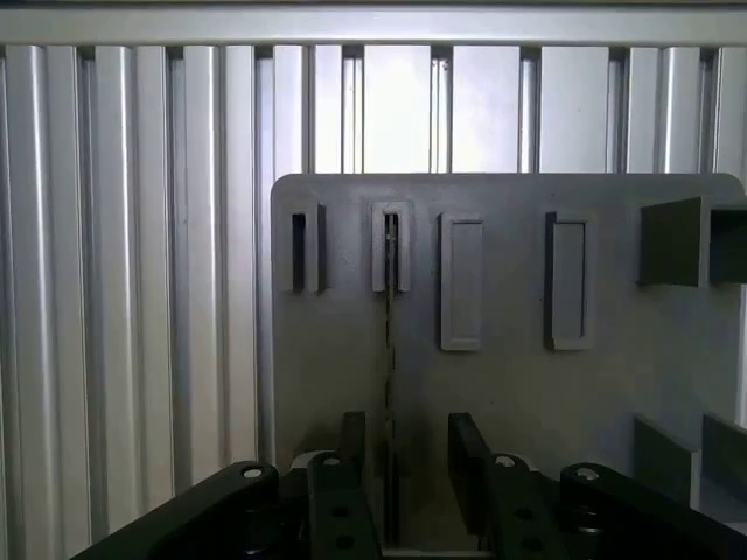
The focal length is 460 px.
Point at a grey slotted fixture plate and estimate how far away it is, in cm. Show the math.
Pixel: (558, 407)
Opposite edges: (274, 360), (737, 360)
Span in pixels = 737 - 274 = 463 px
Actual span ~ 20.7 cm
Depth = focal length * actual span / span in pixels = 460 * 20.7 / 463 = 20.6 cm
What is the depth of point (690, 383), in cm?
20.3
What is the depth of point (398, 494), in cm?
20.4
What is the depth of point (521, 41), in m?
0.20
